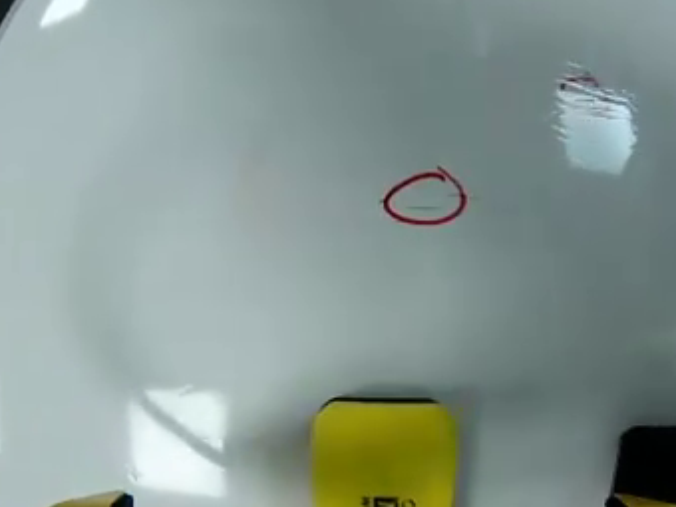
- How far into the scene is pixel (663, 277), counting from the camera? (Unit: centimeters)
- Roughly 15.9 cm.
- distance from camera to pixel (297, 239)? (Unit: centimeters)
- Roughly 17.5 cm.
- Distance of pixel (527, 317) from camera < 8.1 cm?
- No.
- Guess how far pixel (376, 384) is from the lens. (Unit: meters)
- Roughly 0.157 m.
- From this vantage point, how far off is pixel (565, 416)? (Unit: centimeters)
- Roughly 14.8 cm.
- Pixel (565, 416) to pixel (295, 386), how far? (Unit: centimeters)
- Roughly 11.5 cm.
